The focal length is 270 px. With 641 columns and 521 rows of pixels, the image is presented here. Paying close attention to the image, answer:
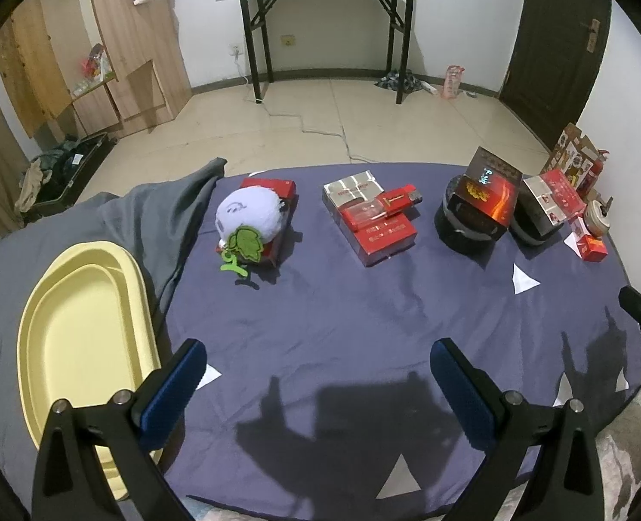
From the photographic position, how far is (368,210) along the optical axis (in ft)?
0.747

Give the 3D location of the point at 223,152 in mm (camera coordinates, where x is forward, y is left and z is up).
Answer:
(1043, 426, 479)

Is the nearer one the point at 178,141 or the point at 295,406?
the point at 295,406

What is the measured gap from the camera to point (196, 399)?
18.3cm

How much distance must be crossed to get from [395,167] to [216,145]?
1048mm

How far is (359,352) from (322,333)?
0.034 metres

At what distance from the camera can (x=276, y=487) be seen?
0.148m

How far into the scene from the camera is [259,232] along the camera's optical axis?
195 mm

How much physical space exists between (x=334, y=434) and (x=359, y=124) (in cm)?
124.7

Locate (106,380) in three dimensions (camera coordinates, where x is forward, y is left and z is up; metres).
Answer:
(0.178, 0.213, -0.118)

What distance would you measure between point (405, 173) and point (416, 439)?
0.911 ft

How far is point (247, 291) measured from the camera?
22.7cm

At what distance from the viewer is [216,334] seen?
0.209 meters

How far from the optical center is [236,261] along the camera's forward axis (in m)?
0.205

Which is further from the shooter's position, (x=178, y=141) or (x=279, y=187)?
(x=178, y=141)

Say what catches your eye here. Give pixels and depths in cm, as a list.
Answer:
- purple cloth (342, 326): 21.0 cm

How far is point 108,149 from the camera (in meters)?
1.154

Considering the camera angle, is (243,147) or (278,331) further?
(243,147)
